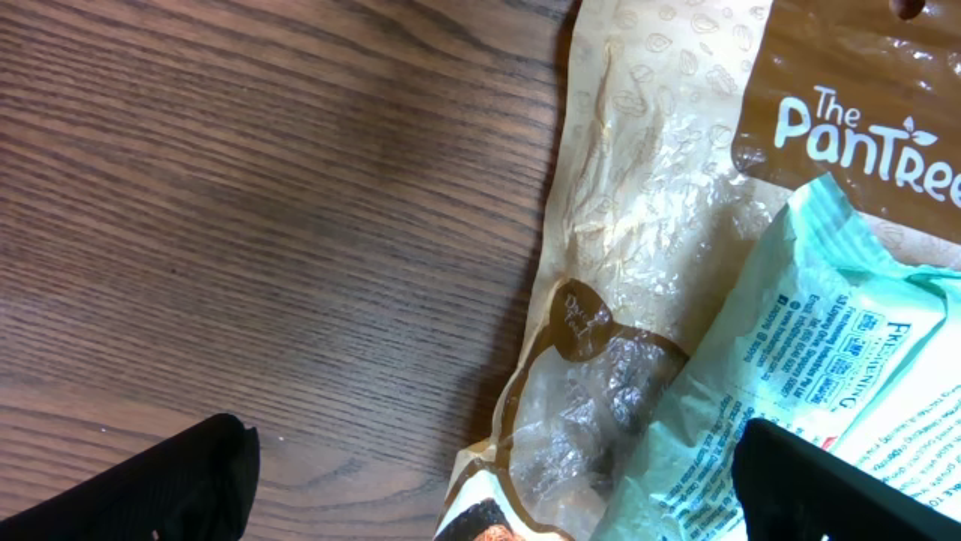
From the gripper's fingertips, is the brown Pantree snack bag at (739, 96) at most 2 inches away in a straight line? Yes or no?
No.
Considering the location of the brown Pantree snack bag at (739, 96), what displacement along the camera's left/right, up/down and forward/back would the teal wipes packet at (822, 358) need to reach it?
0.3 inches left, 2.3 inches up, 0.7 inches forward.
